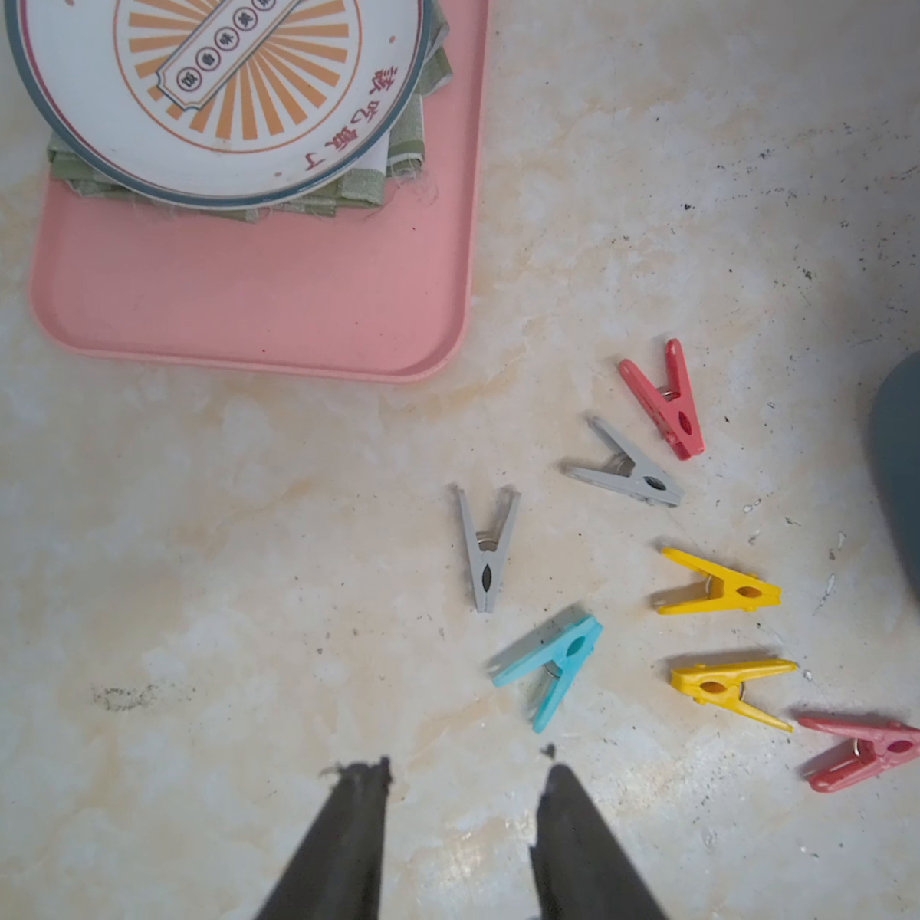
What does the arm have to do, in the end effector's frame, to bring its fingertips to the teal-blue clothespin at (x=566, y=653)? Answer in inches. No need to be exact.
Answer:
right: 2, down: 3, forward: 5
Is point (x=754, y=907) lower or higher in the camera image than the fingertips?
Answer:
lower
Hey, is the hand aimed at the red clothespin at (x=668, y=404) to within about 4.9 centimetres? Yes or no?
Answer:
no
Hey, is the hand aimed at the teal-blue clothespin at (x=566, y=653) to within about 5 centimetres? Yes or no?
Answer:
no
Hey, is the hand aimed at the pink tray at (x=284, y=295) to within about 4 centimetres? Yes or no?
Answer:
no
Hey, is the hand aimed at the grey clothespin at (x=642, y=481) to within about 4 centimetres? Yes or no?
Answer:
no
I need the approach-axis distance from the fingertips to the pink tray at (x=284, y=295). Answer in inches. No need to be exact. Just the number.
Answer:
8
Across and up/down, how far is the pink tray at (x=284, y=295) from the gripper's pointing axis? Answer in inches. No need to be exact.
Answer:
left: 3, up: 2
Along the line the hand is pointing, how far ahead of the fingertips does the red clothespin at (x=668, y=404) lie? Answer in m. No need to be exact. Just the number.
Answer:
0.18
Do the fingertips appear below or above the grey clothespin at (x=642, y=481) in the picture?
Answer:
below
